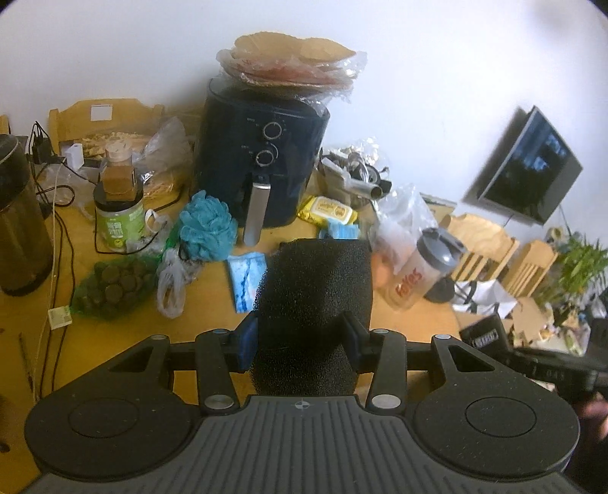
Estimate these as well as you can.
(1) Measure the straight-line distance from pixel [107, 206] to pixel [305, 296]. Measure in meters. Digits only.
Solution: 0.408
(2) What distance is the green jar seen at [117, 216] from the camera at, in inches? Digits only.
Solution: 15.4
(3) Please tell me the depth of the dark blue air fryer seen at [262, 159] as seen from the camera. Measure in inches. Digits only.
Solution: 18.1
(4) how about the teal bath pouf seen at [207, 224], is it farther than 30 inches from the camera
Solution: no
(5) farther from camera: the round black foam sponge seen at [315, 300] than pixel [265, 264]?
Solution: no
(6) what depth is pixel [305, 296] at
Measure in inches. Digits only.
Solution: 4.9
